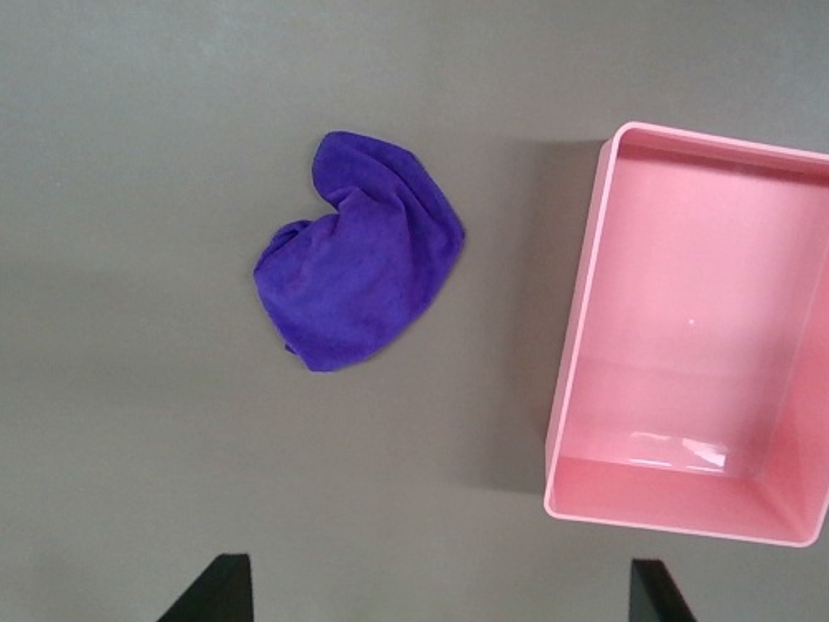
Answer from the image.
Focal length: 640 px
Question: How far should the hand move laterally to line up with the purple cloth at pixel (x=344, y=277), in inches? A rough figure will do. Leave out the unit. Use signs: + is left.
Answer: 4

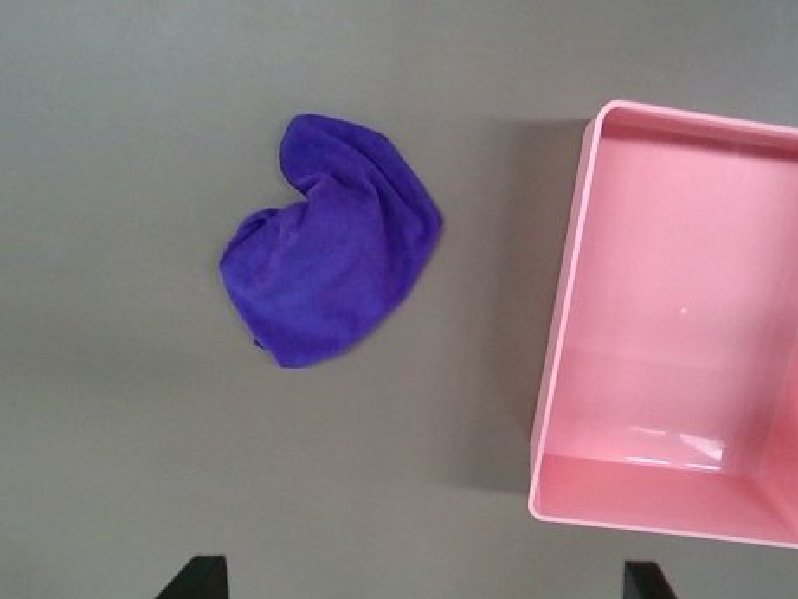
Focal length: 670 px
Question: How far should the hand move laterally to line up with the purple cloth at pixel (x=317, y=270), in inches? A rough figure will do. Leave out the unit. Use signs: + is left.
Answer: 5

